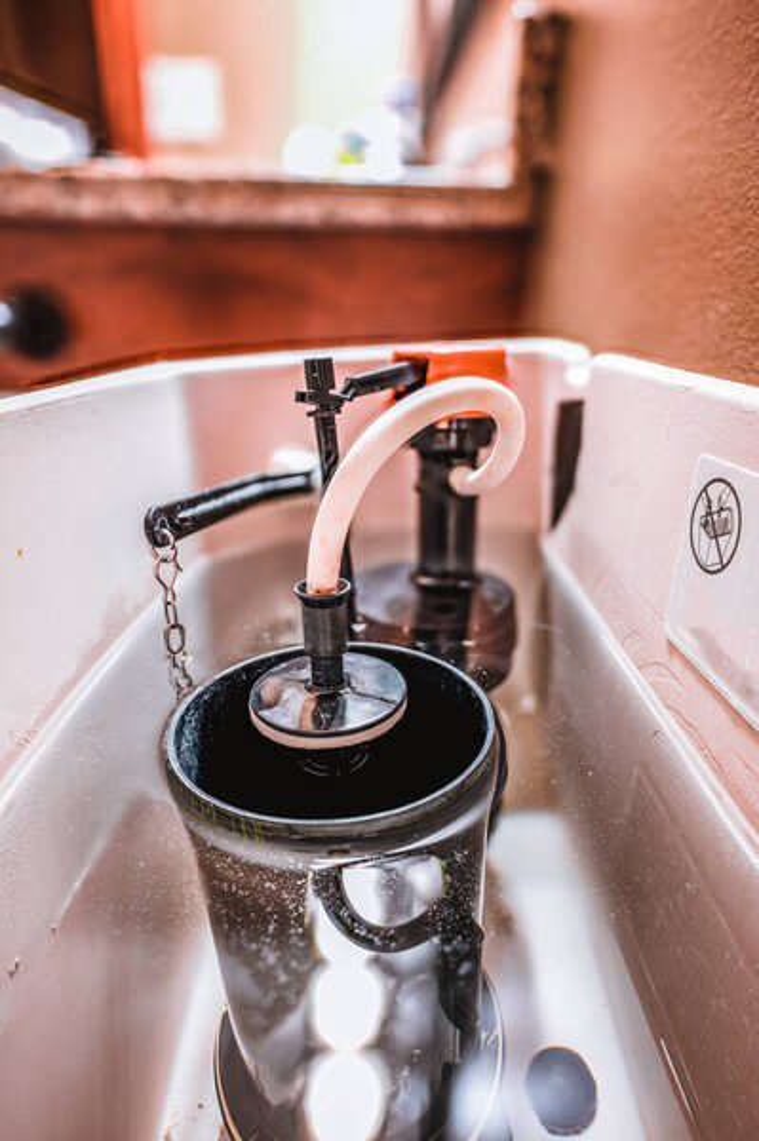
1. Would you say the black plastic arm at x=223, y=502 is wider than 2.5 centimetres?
No
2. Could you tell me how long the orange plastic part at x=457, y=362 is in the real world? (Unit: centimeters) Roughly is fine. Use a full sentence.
The span of the orange plastic part at x=457, y=362 along its longest direction is 6 centimetres.
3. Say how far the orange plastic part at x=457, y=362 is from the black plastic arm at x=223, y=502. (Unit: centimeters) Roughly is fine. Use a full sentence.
Going straight from the orange plastic part at x=457, y=362 to the black plastic arm at x=223, y=502 covers 14 centimetres.
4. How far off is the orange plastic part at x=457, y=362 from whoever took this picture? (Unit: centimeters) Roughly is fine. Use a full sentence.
The orange plastic part at x=457, y=362 appears at a camera distance of 39 centimetres.
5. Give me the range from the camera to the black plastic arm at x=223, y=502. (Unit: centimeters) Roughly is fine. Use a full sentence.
The black plastic arm at x=223, y=502 appears at a camera distance of 33 centimetres.
